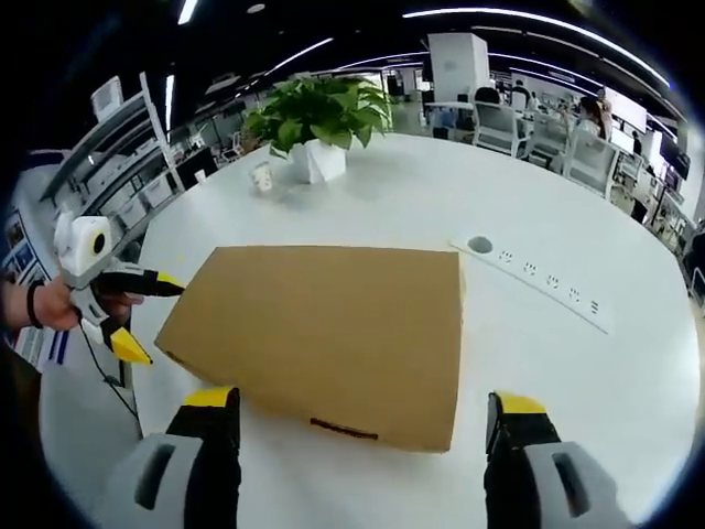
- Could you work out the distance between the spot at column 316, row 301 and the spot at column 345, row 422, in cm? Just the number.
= 9.4
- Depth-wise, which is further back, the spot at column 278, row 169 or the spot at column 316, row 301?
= spot at column 278, row 169
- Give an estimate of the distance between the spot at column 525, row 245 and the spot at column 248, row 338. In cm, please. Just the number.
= 40.5
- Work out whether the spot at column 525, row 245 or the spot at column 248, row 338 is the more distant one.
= spot at column 525, row 245
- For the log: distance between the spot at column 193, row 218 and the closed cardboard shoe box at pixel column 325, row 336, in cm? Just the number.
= 79.7
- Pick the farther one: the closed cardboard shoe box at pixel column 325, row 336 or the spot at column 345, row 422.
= closed cardboard shoe box at pixel column 325, row 336
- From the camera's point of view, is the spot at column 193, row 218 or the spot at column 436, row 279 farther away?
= spot at column 193, row 218
